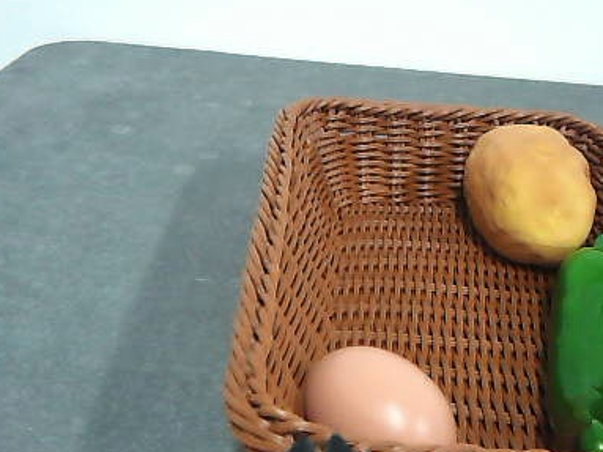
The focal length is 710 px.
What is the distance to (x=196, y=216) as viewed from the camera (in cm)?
42.7

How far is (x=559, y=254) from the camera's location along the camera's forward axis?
0.351 meters

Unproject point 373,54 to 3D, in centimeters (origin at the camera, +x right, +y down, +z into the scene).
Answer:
(7.1, -16.6, 71.2)

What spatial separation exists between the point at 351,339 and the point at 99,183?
0.715 ft

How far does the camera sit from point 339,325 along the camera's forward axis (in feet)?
1.073

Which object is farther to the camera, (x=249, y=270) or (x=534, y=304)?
(x=534, y=304)

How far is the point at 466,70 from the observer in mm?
714

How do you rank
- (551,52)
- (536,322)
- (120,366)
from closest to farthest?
(120,366) → (536,322) → (551,52)

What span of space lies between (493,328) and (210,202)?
19.5cm

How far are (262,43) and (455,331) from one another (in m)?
0.458

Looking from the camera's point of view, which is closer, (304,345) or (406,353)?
(304,345)

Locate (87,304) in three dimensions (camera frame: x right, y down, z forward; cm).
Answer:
(-10.3, 3.8, 34.6)

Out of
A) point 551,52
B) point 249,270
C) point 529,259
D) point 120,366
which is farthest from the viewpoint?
point 551,52

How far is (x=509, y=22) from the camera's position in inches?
27.14

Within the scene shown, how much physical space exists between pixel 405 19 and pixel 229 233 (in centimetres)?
37.2

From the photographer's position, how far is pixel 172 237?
1.330ft

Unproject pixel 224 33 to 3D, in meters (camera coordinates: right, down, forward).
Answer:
(-0.074, -0.184, 0.711)

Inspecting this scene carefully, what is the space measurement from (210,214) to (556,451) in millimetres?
242

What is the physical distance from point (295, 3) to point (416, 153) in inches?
12.60

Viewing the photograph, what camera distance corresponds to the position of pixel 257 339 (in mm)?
236

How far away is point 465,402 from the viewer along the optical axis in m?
0.289

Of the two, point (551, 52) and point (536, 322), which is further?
point (551, 52)

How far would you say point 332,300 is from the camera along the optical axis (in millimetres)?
344
